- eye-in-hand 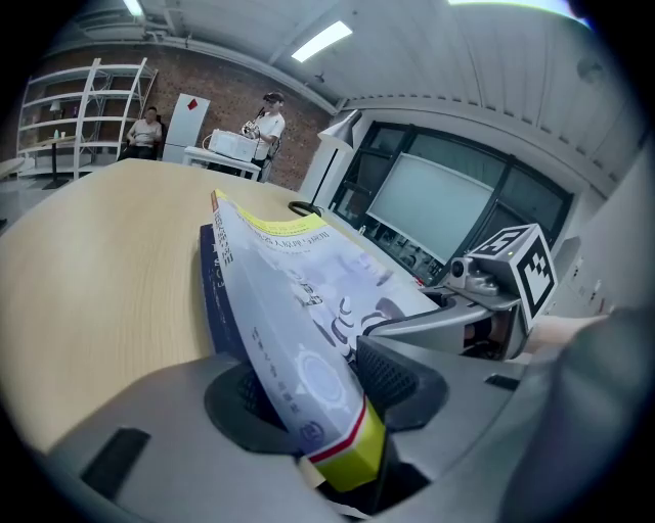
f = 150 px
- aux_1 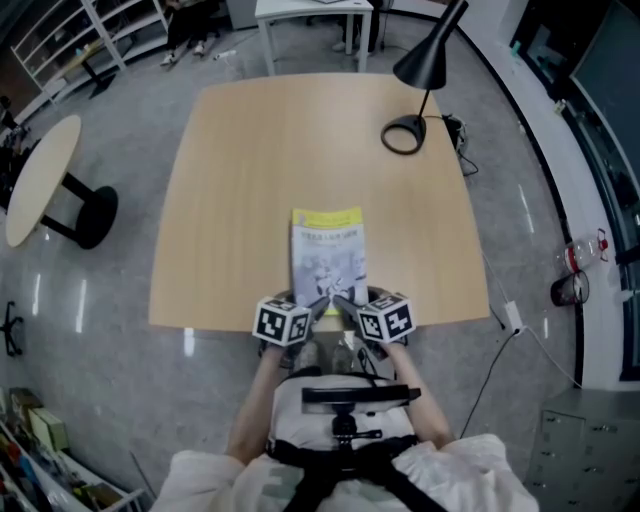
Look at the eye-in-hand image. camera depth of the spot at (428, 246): 1.97 m
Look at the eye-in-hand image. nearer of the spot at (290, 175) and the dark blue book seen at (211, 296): The dark blue book seen at (211, 296)
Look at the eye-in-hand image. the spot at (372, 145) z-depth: 2.68 m
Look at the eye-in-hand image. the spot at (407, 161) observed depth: 2.12 m
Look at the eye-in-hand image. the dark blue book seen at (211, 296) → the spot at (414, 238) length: 2.49 m
